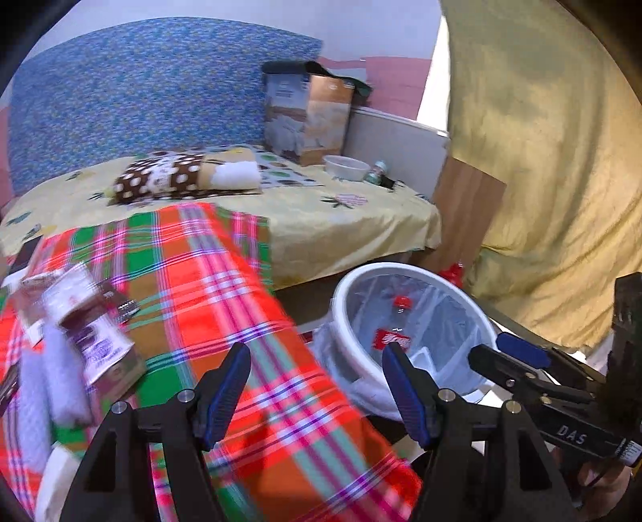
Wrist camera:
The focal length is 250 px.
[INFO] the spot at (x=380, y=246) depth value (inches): 32.5
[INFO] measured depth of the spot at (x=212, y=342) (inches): 7.9
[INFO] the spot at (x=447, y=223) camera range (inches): 37.9
